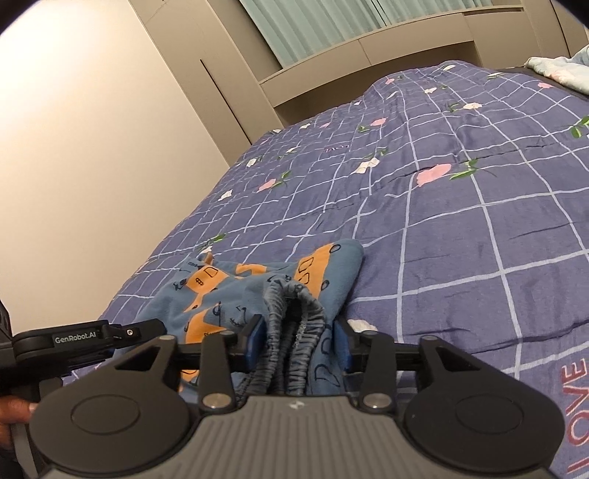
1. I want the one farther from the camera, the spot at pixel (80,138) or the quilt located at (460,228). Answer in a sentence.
Between the spot at pixel (80,138) and the quilt located at (460,228), the greater distance from the camera belongs to the spot at pixel (80,138).
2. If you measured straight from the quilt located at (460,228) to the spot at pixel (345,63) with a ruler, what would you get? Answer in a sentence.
The quilt located at (460,228) and the spot at pixel (345,63) are 159.3 centimetres apart.
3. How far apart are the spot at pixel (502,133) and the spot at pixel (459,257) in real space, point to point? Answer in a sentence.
The spot at pixel (502,133) and the spot at pixel (459,257) sit about 24.0 centimetres from each other.
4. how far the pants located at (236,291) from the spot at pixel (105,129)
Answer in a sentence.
A straight line from the pants located at (236,291) to the spot at pixel (105,129) would be 160.0 centimetres long.
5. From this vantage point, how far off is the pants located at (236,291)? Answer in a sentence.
Seen from the camera, the pants located at (236,291) lies at a depth of 20.3 centimetres.
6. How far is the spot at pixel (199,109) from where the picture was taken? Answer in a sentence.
The depth of the spot at pixel (199,109) is 172.5 centimetres.
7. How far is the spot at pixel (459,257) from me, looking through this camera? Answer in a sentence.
Along the camera's viewing axis, the spot at pixel (459,257) is 15.5 centimetres out.
